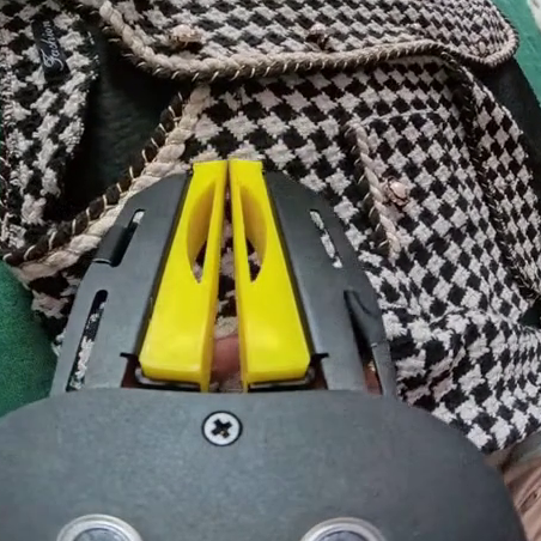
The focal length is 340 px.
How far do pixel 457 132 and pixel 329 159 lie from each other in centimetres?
16.7

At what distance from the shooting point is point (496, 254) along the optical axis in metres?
0.302

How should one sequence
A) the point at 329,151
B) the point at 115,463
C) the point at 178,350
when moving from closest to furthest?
the point at 115,463
the point at 178,350
the point at 329,151

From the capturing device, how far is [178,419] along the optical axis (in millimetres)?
56

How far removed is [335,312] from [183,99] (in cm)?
16.9

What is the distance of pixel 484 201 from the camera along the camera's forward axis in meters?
0.303

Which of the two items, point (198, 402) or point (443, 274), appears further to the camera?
point (443, 274)

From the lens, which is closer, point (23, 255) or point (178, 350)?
point (178, 350)

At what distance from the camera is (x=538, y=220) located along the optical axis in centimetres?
30.5

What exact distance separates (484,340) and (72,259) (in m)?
0.266

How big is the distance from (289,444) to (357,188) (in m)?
0.216

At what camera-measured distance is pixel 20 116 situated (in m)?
0.151

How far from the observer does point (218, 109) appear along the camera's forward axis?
0.644 ft

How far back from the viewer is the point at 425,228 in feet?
0.861

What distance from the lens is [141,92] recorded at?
0.185 m

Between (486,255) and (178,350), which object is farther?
(486,255)

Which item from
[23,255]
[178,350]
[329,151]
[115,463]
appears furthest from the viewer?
[329,151]

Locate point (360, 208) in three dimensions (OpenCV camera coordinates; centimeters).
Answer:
(6.7, -4.3, 24.3)

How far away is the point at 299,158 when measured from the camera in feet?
0.722

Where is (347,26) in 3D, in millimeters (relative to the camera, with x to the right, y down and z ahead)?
(75, -209, 244)

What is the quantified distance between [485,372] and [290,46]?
0.283 meters

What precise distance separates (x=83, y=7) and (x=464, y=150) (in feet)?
1.188

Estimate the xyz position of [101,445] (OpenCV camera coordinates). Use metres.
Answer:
(-0.027, 0.031, 0.051)
